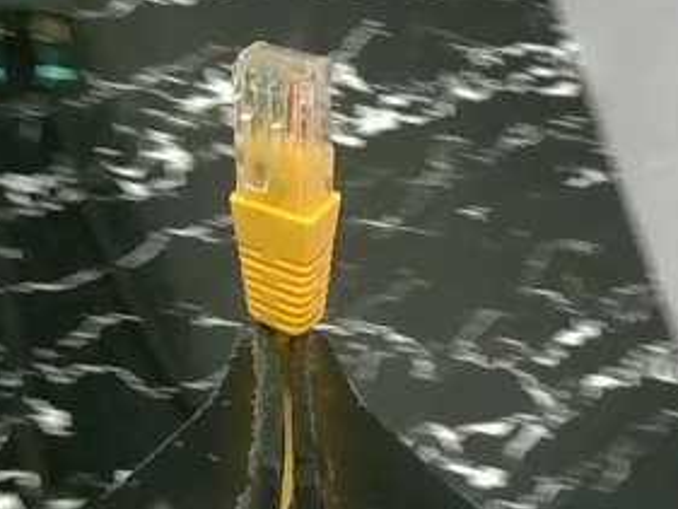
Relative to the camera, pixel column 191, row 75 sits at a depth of 52.5cm.
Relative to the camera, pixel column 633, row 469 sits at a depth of 60.2cm.
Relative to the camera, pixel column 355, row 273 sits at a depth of 54.4cm.
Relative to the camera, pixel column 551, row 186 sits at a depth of 62.9cm.
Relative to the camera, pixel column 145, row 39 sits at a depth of 51.7cm.
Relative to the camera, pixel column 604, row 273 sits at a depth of 63.2cm.
